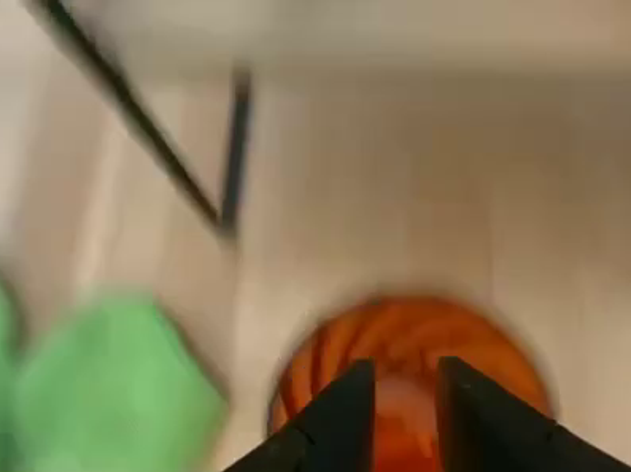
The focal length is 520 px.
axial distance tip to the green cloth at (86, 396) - 0.14 m
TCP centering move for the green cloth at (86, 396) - 0.15 m to the left, 0.09 m down
